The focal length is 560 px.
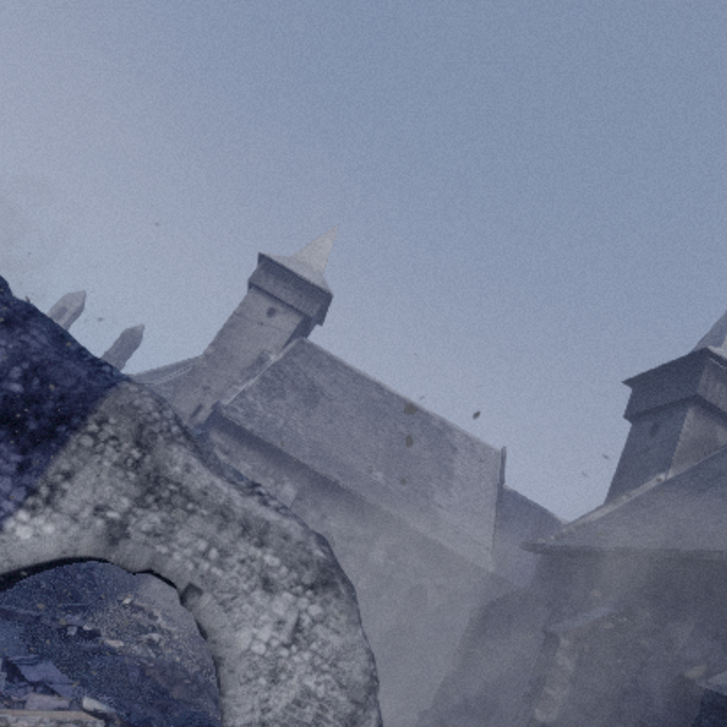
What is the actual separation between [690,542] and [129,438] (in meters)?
10.6

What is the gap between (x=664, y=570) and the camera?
37.6 ft

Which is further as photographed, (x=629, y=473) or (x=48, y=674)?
(x=629, y=473)

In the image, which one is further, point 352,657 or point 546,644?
point 546,644

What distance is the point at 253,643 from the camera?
17.4 feet

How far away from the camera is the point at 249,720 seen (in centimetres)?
510

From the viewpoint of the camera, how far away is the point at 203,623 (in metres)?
5.33

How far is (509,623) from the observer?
15788mm

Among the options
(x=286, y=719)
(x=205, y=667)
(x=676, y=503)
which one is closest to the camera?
(x=286, y=719)

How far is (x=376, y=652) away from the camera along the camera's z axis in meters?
22.7

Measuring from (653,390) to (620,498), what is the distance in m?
5.28

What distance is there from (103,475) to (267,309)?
920 inches

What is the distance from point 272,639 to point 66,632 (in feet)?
30.2

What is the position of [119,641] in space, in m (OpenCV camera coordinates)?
(-5.42, 6.08, 13.32)

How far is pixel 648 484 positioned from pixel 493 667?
7008mm

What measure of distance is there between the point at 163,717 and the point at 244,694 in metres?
7.54

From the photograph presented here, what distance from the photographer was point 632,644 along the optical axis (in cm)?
1130

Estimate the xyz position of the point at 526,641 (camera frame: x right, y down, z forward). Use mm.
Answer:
(4185, 6978, 15056)

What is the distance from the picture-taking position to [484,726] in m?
14.9

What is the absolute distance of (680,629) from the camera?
10341 millimetres

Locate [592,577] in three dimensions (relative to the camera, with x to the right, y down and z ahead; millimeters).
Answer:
(5394, 4951, 13714)

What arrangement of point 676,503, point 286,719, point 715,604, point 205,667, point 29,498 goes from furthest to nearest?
point 205,667, point 676,503, point 715,604, point 29,498, point 286,719

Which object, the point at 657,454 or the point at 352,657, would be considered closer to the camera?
the point at 352,657
